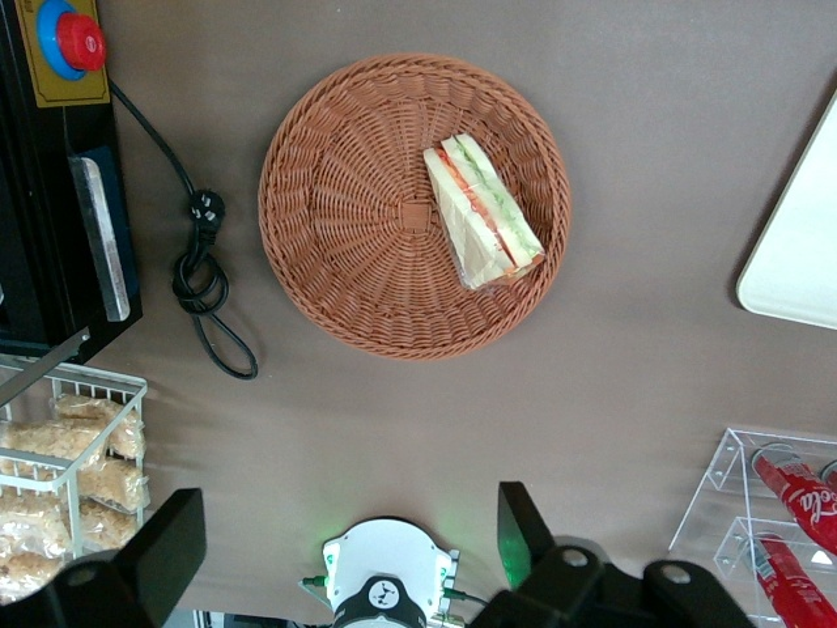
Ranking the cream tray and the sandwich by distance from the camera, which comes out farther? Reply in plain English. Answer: The cream tray, by depth.
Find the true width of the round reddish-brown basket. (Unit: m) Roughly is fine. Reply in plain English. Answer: It measures about 0.29 meters.
